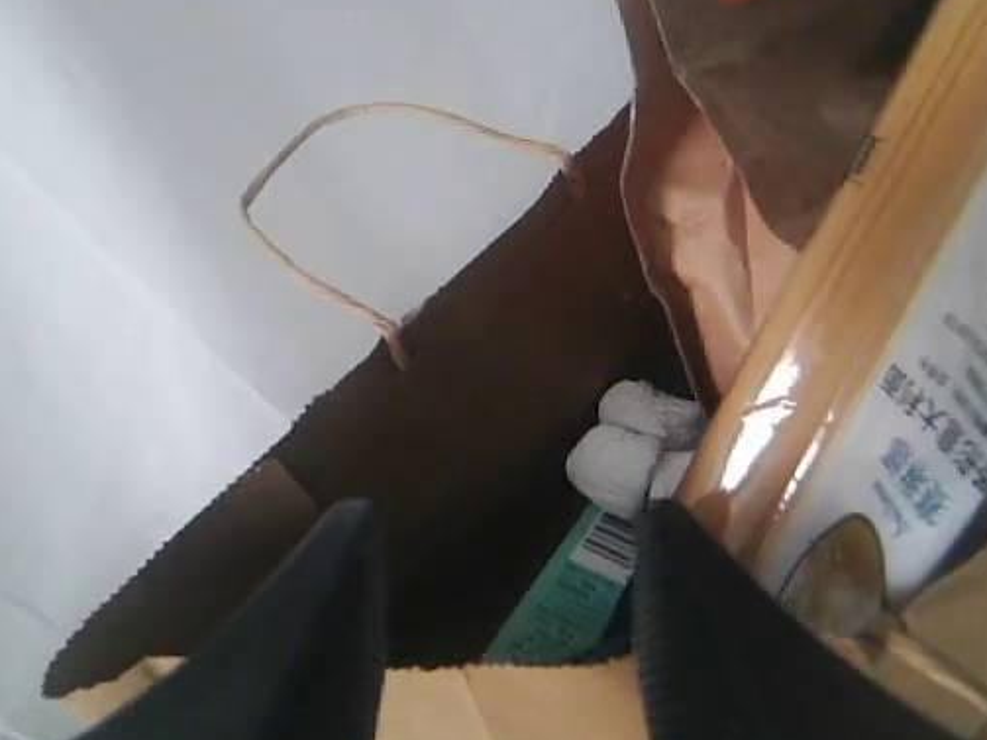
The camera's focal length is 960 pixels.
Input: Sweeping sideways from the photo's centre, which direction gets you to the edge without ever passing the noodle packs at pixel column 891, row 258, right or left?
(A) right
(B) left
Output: (B)
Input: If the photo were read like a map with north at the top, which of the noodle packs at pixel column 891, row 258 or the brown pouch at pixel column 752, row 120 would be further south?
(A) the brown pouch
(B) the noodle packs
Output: (B)
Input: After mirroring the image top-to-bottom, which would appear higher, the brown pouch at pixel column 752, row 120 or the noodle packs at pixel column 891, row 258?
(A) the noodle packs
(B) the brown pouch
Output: (A)
